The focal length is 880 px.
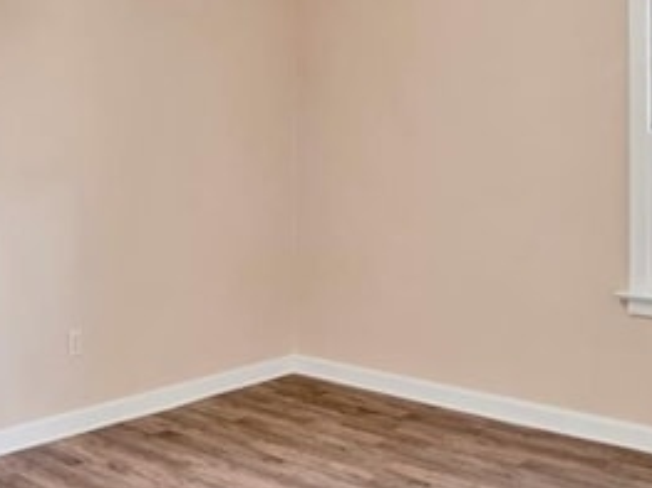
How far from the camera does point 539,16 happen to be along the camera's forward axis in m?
4.59

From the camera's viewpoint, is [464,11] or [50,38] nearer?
[50,38]

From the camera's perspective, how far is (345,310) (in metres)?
5.42

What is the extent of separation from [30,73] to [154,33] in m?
0.85

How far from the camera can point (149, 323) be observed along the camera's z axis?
15.3ft

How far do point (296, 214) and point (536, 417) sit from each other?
5.89 ft

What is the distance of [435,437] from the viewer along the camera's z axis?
453 centimetres

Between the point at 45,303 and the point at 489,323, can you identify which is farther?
the point at 489,323

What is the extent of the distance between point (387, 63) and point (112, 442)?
8.47 feet

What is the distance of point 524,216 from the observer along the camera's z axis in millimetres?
4753

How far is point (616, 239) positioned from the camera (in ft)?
14.8

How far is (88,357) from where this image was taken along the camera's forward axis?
433 cm

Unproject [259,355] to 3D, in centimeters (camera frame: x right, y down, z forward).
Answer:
(-42, 67, 539)

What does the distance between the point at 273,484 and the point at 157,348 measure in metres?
1.23

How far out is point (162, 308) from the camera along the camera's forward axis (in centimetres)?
474

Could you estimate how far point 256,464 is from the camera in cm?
402

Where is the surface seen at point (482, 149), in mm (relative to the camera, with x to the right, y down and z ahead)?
(797, -506, 4844)

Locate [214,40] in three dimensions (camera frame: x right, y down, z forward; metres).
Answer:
(-0.63, -1.15, 4.91)

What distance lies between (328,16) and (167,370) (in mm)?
2304

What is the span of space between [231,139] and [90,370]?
1577mm
